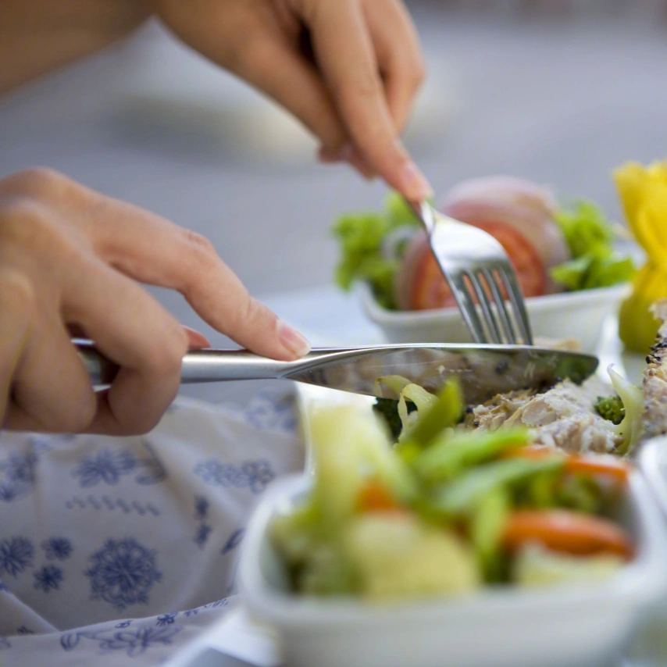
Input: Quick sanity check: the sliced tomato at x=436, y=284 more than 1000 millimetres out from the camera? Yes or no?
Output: no
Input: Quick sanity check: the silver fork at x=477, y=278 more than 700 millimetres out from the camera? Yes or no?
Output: no
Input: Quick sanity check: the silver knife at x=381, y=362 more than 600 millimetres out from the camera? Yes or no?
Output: no
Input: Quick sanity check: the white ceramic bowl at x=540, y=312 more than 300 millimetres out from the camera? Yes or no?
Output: yes
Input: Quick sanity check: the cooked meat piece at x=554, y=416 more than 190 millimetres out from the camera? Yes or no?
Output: yes
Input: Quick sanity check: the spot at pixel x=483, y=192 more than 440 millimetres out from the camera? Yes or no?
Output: yes
